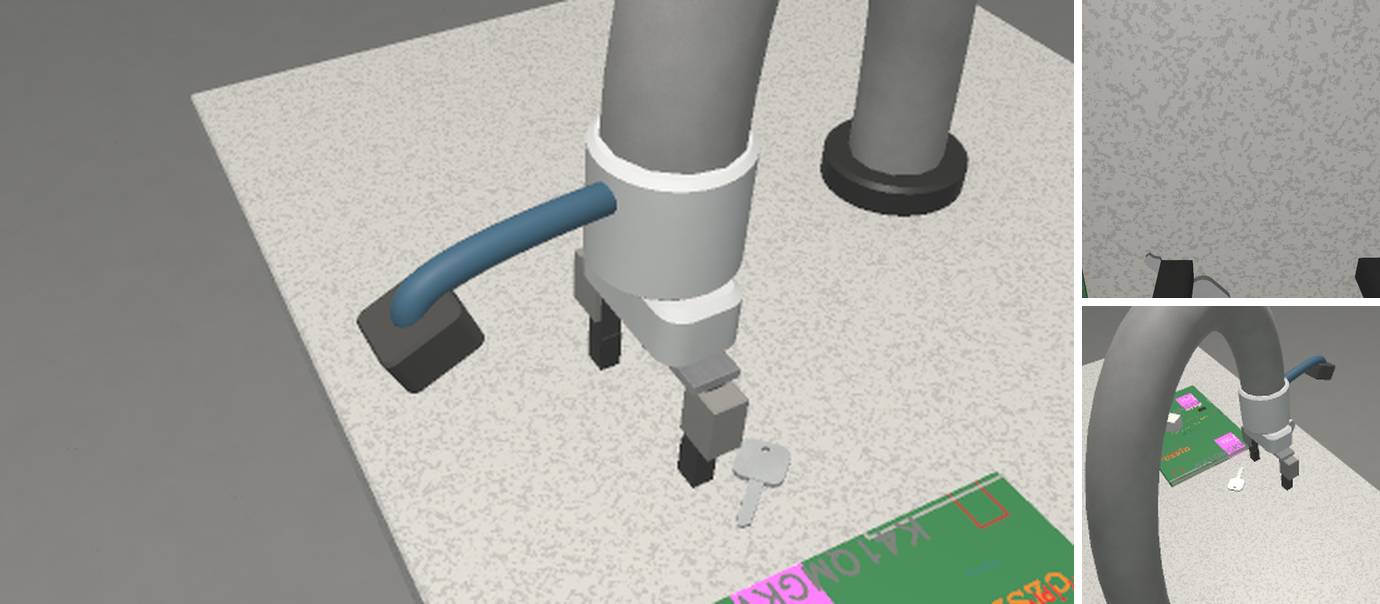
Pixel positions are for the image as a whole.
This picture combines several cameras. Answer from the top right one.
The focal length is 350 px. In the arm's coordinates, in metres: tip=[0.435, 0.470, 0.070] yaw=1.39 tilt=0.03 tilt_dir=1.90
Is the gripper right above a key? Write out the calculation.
Key: pixel (1201, 282)
Going straight down, the gripper lands at: (1266, 226)
Offset right in the image ≈ -0.034 m
Offset up in the image ≈ -0.033 m
Image right, in the arm's axes = (cos(yaw), sin(yaw)) = (cos(1.39), sin(1.39)) = (0.180, 0.984)
Image up, in the arm's axes = (-sin(yaw), cos(yaw)) = (-0.984, 0.180)
Move = offset right * image right + offset up * image up = -0.034 * (0.180, 0.984) + (-0.033) * (-0.984, 0.180) = (0.026, -0.039) m
Goal = tip + move = (0.435, 0.470) + (0.026, -0.039) = (0.461, 0.431) m
Distance to move = sqrt(0.026^2 + (-0.039)^2) = 0.047 m
Lined up (within 0.02 m)? 0.047 >= 0.02, so no
